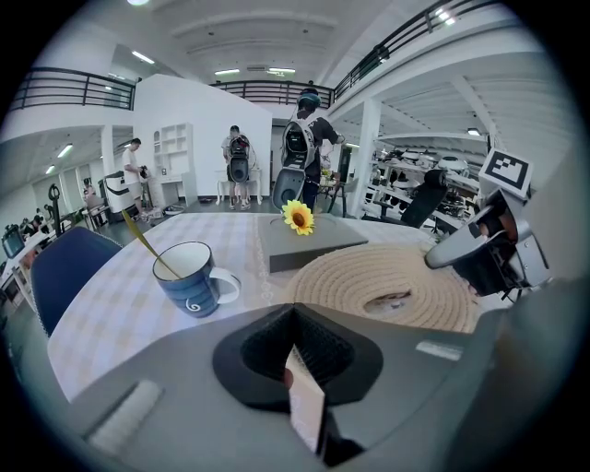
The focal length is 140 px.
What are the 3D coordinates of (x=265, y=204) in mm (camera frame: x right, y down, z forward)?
(-646, -686, 2979)

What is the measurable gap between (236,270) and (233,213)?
1.092ft

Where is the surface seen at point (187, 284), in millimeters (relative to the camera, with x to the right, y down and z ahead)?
(-115, 52, 122)

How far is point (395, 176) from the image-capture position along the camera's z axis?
7.370 ft

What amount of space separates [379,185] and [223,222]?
2.60 meters

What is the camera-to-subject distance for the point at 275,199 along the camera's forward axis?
4.732 ft

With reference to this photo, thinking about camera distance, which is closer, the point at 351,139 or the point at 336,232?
the point at 336,232

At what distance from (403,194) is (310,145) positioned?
60.94 inches

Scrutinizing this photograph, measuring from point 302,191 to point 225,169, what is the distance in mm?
2346

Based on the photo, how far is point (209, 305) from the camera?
0.517ft

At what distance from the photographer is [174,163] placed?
2.37 meters

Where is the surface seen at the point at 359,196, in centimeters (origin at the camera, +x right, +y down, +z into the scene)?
(129.1, -78.7, 264.2)

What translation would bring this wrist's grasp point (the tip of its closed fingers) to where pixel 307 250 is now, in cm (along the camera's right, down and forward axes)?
(1.5, -2.5, 15.3)

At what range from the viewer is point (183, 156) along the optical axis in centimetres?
236.5

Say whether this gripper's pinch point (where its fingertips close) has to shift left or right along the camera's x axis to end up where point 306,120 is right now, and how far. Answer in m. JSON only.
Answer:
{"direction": "right", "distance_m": 0.094}

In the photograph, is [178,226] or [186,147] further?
[186,147]

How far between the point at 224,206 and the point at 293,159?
202.7cm

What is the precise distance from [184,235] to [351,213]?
9.820ft

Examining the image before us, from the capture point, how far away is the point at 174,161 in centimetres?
235.5

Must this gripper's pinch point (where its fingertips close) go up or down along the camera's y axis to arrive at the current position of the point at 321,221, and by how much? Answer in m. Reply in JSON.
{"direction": "up", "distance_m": 0.093}

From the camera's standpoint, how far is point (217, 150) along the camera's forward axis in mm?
2590

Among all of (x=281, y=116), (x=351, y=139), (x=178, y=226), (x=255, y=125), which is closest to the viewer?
(x=178, y=226)

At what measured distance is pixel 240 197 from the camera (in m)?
2.69

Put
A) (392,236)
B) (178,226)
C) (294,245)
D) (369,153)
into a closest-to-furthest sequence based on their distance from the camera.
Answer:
(294,245), (178,226), (392,236), (369,153)

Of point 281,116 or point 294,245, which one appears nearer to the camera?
point 294,245

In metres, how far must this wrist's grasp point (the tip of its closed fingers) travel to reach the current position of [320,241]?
0.20

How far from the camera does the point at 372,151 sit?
2.16 meters
